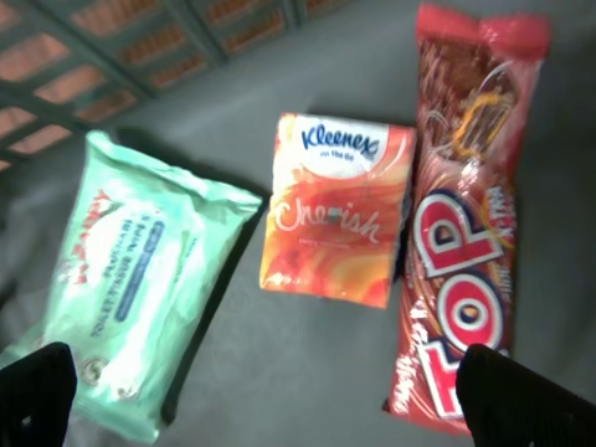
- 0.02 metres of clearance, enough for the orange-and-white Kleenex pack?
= nope
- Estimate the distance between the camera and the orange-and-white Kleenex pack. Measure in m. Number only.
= 0.161
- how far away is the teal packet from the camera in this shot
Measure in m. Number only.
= 0.180
